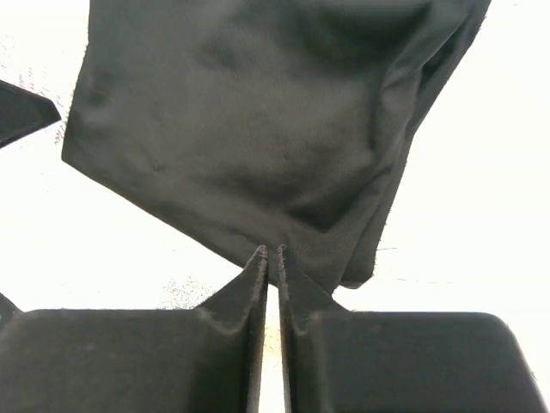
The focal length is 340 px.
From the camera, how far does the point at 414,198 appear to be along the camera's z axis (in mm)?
190

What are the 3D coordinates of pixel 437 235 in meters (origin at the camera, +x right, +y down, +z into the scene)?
(0.091, 0.014, 0.188)

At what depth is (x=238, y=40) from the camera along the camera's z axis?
7.10 inches

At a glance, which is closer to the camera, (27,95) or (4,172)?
(27,95)

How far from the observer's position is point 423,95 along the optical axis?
0.166 metres

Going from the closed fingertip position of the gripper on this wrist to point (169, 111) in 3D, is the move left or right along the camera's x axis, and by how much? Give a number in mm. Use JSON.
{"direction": "left", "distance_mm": 61}

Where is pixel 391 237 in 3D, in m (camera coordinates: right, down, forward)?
(0.067, 0.016, 0.195)

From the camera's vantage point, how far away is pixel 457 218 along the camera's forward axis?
18.5cm

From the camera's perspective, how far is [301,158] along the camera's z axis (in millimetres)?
177

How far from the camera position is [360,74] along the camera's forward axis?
157mm

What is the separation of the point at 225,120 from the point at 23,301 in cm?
23.5

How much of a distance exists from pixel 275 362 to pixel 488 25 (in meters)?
0.230

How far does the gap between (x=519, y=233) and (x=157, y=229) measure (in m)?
0.220

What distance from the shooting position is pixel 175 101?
19.8 centimetres

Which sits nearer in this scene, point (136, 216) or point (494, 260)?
point (494, 260)

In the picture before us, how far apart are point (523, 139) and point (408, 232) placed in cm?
7.5

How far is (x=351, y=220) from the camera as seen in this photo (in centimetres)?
17.7

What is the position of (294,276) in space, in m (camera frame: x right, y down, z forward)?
(0.006, 0.020, 0.104)

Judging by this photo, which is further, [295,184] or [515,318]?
[295,184]

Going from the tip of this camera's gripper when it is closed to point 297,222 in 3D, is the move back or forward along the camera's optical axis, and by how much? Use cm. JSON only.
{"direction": "forward", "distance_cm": 4.0}

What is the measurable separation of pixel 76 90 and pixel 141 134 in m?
0.065

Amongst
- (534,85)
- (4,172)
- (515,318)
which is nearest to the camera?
(515,318)

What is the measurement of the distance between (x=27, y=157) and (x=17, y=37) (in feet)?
0.299

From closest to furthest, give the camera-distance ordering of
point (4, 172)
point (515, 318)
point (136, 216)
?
point (515, 318), point (136, 216), point (4, 172)

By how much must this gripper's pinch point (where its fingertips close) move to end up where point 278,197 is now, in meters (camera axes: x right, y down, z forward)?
(0.003, -0.026, 0.038)

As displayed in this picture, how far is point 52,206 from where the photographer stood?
26.0 centimetres

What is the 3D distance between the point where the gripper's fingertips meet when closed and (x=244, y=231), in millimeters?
49
